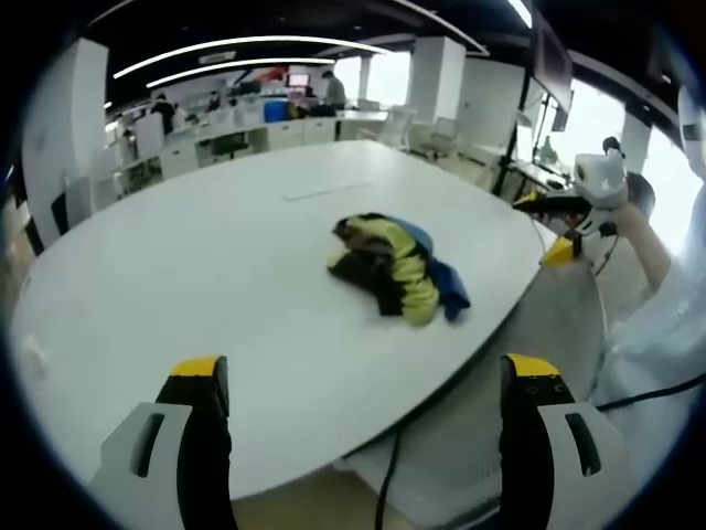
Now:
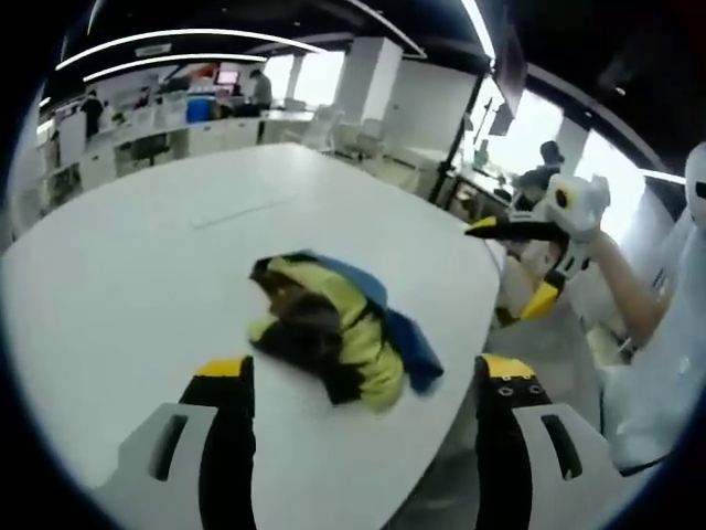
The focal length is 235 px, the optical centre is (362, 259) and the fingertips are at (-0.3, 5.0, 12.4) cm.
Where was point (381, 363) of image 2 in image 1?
[421, 286]
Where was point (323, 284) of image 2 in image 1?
[385, 230]
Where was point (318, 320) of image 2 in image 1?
[378, 249]
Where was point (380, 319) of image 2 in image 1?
[425, 260]
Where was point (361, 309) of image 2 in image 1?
[411, 248]
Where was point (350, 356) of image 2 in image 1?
[398, 276]
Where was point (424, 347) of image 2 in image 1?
[457, 284]
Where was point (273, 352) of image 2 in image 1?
[342, 277]
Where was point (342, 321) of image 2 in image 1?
[396, 254]
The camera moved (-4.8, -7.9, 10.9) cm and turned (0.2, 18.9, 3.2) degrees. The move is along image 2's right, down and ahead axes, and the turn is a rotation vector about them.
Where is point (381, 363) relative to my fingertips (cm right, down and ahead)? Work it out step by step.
Same point in image 1: (421, 286)
Lens distortion: too large to triangulate
Estimated depth ≈ 24.9 cm
Right of the camera ≈ 2.1 cm
Down from the camera ≈ 11.9 cm
Offset = (right, down, depth) - fingertips = (2.1, 11.9, 24.9) - (-0.3, 5.0, 12.4) = (2.4, 6.9, 12.5) cm
If I closed now, would that point be between the fingertips? no
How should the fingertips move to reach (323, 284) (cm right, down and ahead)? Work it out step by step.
Same point in image 1: (385, 230)
Lens distortion: small
Without the rotation = (385, 230) rotated by (-0.2, -18.9, -3.2) degrees = (305, 231)
Disparity in y = 231 - 284 = -53 px
Pixels from centre = 231 - 259 = -28 px
Depth = (focal length · move down - pixels from centre · move ahead) / disparity = (235 · (-7.9) - (-28) · 10.9) / (-53) = (-1856.5 - (-305.2)) / (-53) = -1551.3 / (-53) = 29.3 cm
Right of the camera = (x - centre x) · depth / focal length = (323 - 362) · 29.3 / 235 = -4.9 cm
Down from the camera = (y - centre y) · depth / focal length = (284 - 259) · 29.3 / 235 = 3.1 cm
Offset = (right, down, depth) - fingertips = (-4.9, 3.1, 29.3) - (-0.3, 5.0, 12.4) = (-4.6, -1.9, 16.9) cm
If I closed now, would that point be between the fingertips? no
